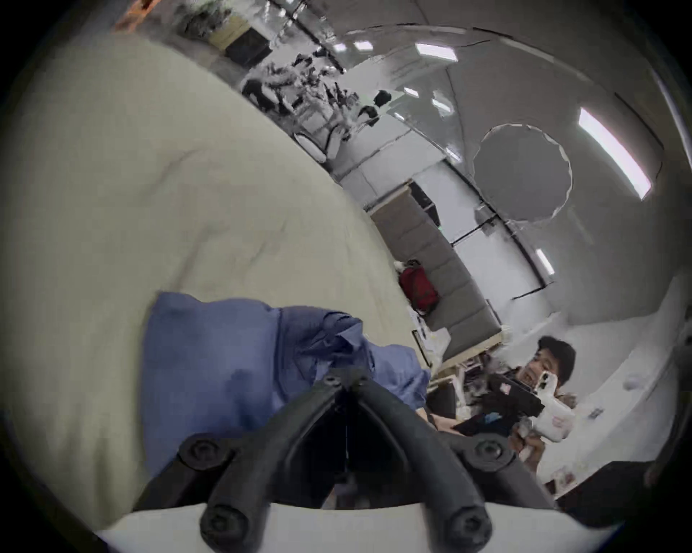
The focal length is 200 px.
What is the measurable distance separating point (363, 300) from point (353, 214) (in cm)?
61.5

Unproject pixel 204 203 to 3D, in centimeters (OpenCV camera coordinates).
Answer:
(-16.3, -8.4, 18.9)

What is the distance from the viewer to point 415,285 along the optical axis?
99.7 centimetres

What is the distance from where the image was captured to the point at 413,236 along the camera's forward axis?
1.24 meters

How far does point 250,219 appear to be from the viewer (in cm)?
25.5

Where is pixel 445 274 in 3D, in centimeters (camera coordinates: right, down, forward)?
(55.9, -1.8, 106.8)

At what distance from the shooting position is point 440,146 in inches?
288.90

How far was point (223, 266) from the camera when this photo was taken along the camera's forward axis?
0.18 metres

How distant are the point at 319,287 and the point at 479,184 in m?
1.68

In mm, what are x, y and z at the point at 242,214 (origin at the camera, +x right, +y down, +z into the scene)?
(-140, -85, 244)

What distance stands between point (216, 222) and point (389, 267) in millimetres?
846

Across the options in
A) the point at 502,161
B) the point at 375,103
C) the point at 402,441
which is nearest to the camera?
the point at 402,441

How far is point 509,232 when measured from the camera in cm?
512.2

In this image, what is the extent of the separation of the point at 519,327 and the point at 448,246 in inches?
230.29

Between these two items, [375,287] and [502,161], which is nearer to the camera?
[375,287]

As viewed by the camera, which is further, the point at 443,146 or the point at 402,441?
the point at 443,146

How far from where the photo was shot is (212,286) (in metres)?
0.16

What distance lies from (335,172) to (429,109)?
666.4 centimetres

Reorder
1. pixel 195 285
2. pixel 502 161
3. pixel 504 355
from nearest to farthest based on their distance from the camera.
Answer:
pixel 195 285
pixel 502 161
pixel 504 355

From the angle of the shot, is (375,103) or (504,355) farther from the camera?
(504,355)

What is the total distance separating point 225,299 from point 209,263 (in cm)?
4.0

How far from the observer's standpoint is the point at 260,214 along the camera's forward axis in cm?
28.1

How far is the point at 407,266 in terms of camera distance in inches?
43.39
